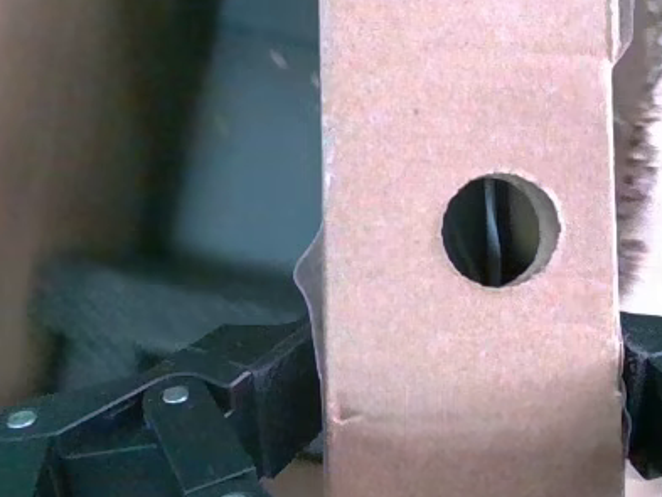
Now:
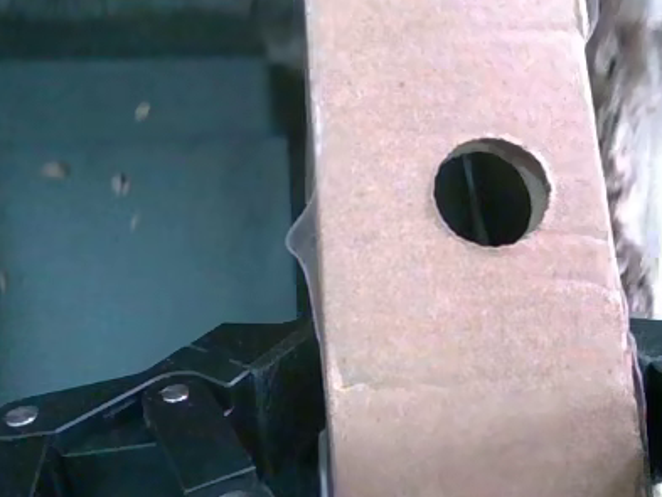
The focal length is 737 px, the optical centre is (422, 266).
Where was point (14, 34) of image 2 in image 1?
out of view
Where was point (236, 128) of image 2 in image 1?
hidden
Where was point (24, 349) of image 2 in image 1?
[221, 188]
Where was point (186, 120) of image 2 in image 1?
hidden
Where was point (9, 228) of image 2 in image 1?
[237, 102]
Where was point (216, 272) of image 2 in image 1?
hidden
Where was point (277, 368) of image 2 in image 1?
on the gripper
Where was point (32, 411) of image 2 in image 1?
on the gripper
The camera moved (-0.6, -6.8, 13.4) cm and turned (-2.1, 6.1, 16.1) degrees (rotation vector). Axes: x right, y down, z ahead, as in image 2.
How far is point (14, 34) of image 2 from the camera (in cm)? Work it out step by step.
In image 1: out of view, so can't triangulate
Depth ≈ 30.8 cm
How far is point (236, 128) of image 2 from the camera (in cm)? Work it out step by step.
In image 1: hidden, so can't triangulate
Depth ≈ 37.3 cm
